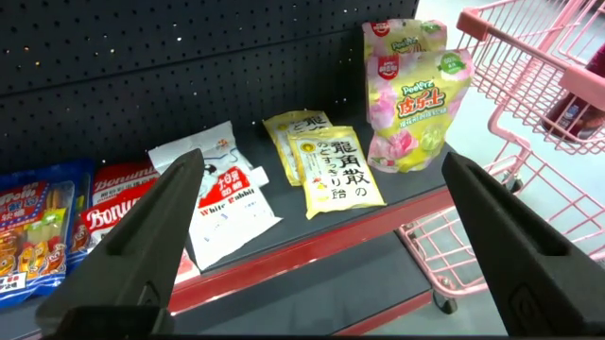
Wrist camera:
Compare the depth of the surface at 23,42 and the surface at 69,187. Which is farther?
the surface at 69,187
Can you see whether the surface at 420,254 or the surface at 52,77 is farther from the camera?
the surface at 420,254
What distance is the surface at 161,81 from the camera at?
51.9 centimeters
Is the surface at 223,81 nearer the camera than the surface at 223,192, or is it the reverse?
the surface at 223,192
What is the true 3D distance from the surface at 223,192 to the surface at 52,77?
29.9 centimeters
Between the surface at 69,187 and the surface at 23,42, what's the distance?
21.5 centimeters
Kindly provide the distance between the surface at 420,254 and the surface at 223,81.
69.9 centimeters
